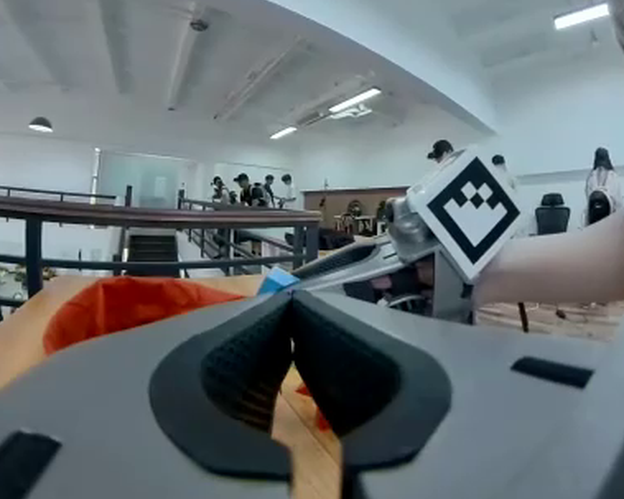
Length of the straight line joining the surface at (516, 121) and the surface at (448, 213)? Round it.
Looks like 4.4 metres.
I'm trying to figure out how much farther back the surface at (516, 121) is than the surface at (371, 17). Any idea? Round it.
The surface at (516, 121) sits 1.6 metres further back.
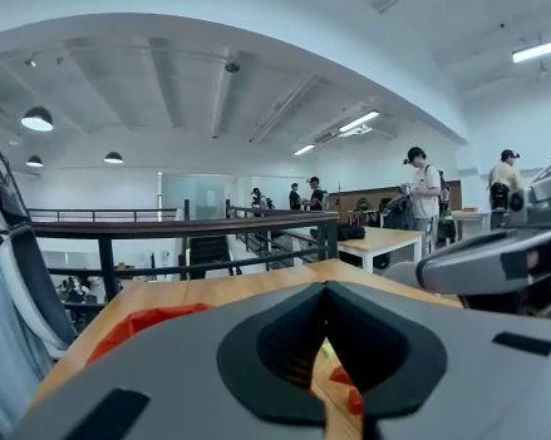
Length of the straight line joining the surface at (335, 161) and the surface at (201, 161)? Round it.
Looks like 4.0 metres.
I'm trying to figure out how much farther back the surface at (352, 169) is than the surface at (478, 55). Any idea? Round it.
The surface at (352, 169) sits 4.2 metres further back.
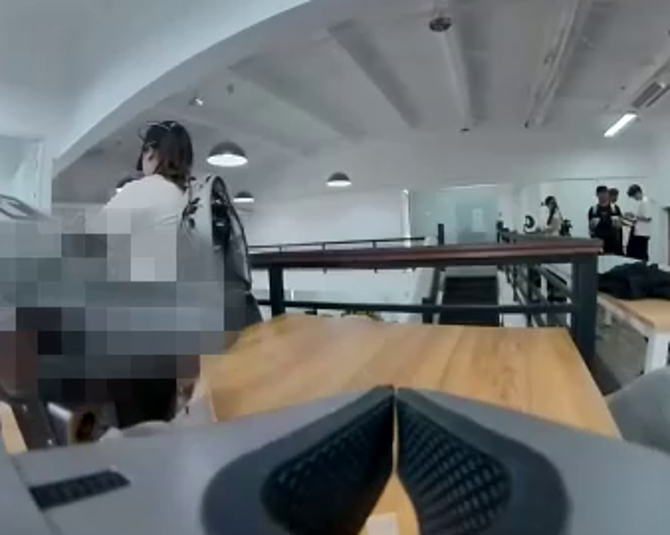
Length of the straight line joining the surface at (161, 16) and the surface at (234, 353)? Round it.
Looks like 2.4 metres.
